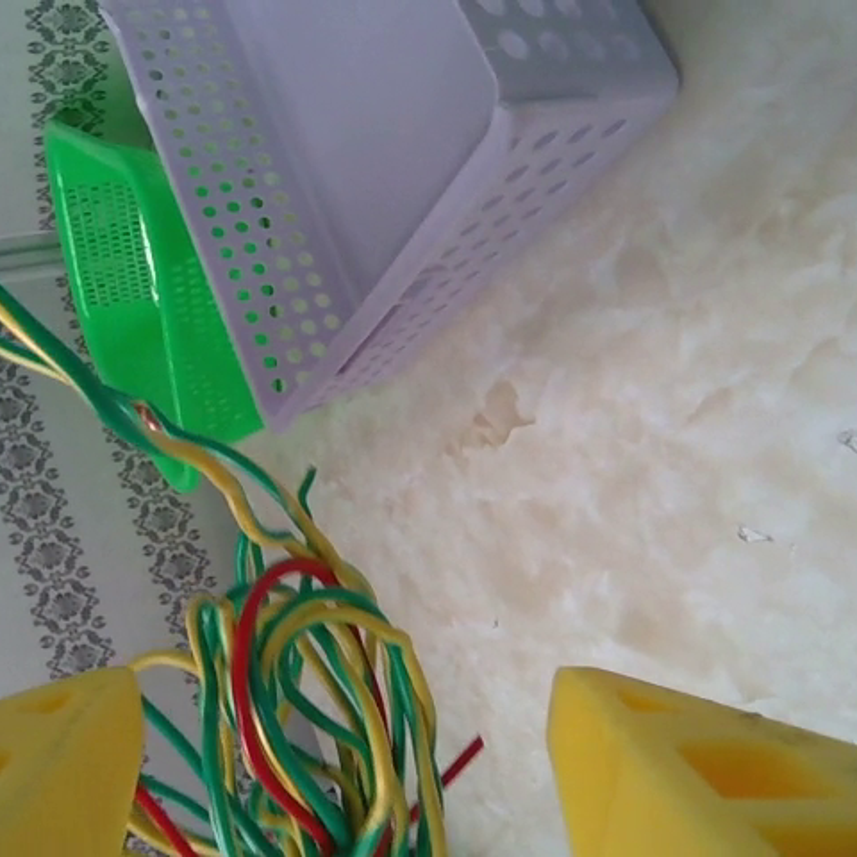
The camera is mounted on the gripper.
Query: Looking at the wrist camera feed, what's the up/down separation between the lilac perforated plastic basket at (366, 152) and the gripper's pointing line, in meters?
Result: 0.046 metres up.
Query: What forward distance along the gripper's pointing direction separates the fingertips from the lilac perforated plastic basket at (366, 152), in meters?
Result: 0.337 metres from the fingertips.
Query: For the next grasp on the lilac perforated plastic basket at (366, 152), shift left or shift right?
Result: Right!
